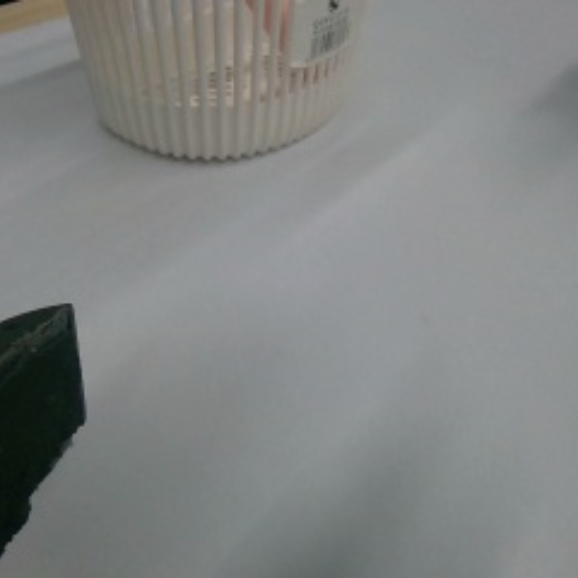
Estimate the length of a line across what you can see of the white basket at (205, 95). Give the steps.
Actual size ≈ 12.3 cm
Edge pixels: (90, 79), (343, 79)
Apparent size = 343 - 90 = 253 px
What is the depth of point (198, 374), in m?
0.18
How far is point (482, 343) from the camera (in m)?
0.20
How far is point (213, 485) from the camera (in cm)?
15.5
